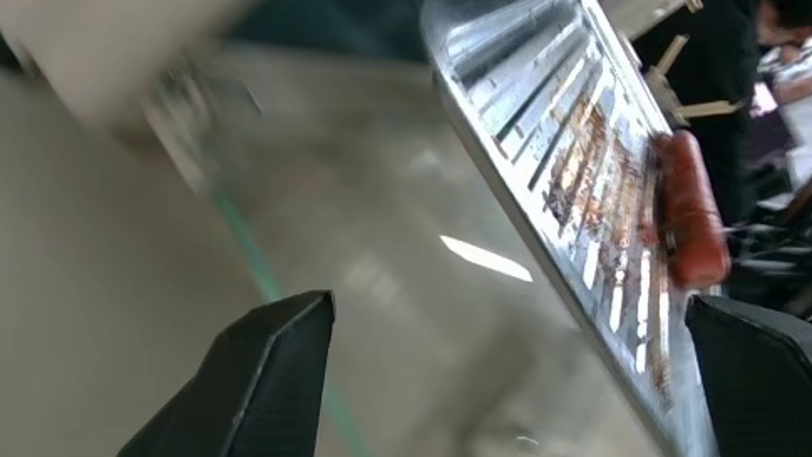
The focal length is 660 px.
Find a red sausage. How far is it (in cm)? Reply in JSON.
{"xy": [690, 218], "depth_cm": 23.5}
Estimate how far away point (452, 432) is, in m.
0.22
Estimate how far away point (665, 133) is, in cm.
31.7
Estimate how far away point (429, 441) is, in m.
0.21
